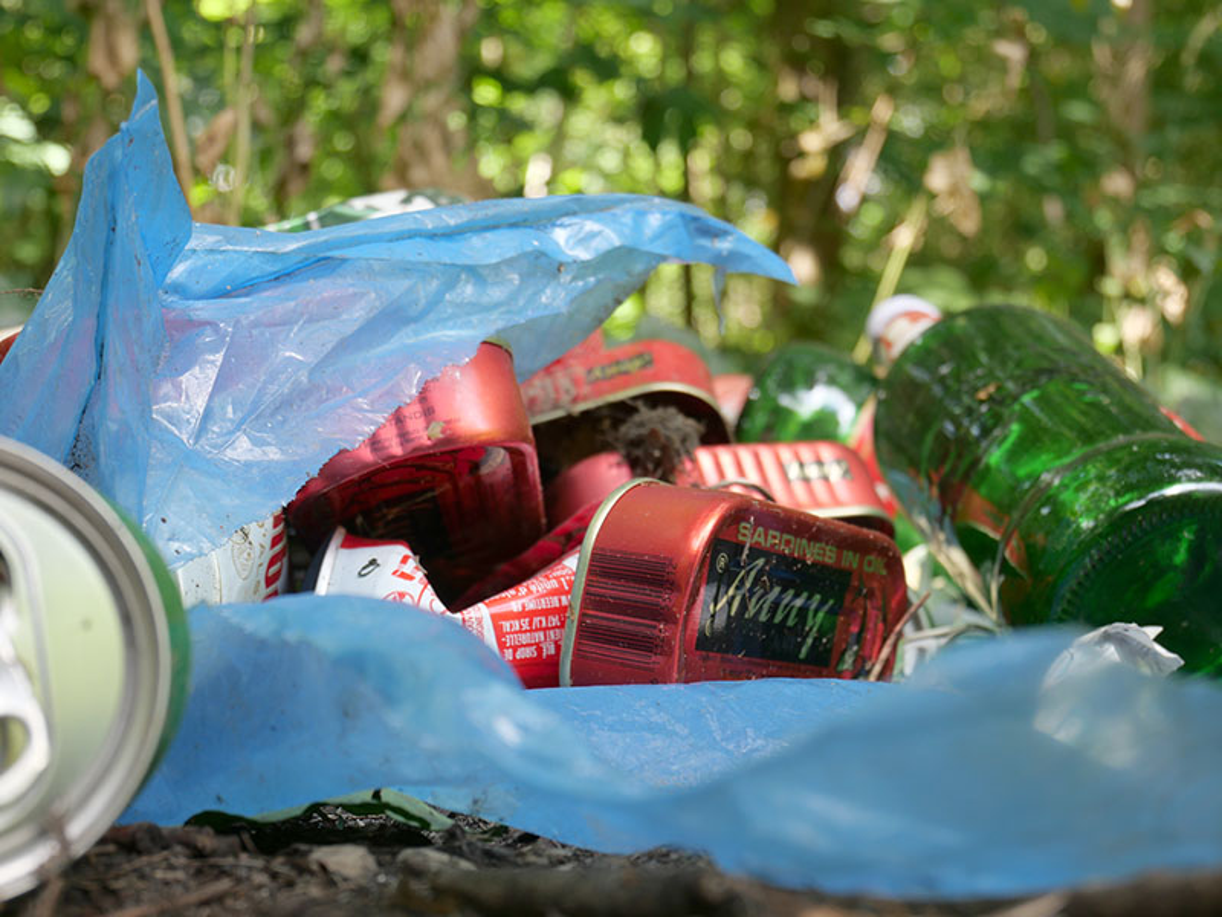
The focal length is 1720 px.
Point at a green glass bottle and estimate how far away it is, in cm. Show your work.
Position in the image: (805, 396)
Endpoints: (738, 421), (869, 373)
Size in pixels = √((869 - 738)² + (421 - 373)²) = 140 px
Physical size ≈ 5.5 cm
Distance from the camera = focal length × physical size / size in pixels = 1720 × 5.5 / 140 = 67.6 cm
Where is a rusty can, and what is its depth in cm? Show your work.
Position in the image: (726, 592)
Endpoints: (573, 589), (906, 595)
Size in pixels = √((906 - 573)² + (595 - 589)²) = 333 px
Physical size ≈ 9.1 cm
Distance from the camera = focal length × physical size / size in pixels = 1720 × 9.1 / 333 = 47.0 cm
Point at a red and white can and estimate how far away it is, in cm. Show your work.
Position in the image: (491, 618)
Endpoints: (323, 557), (561, 633)
Size in pixels = √((561 - 323)² + (633 - 557)²) = 250 px
Physical size ≈ 7.0 cm
Distance from the camera = focal length × physical size / size in pixels = 1720 × 7.0 / 250 = 48.2 cm
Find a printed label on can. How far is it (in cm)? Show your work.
Position in the image: (778, 595)
Endpoints: (701, 601), (885, 572)
Size in pixels = √((885 - 701)² + (601 - 572)²) = 186 px
Physical size ≈ 5.2 cm
Distance from the camera = focal length × physical size / size in pixels = 1720 × 5.2 / 186 = 48.1 cm
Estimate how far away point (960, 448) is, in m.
0.581
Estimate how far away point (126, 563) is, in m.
0.361
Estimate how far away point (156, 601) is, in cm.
36.2
